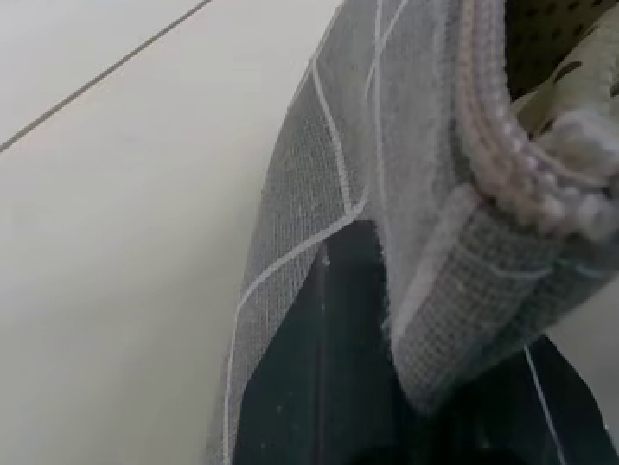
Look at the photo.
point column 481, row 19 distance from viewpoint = 0.06 m
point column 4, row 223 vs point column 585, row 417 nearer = Point column 585, row 417
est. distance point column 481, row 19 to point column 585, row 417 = 0.04 m
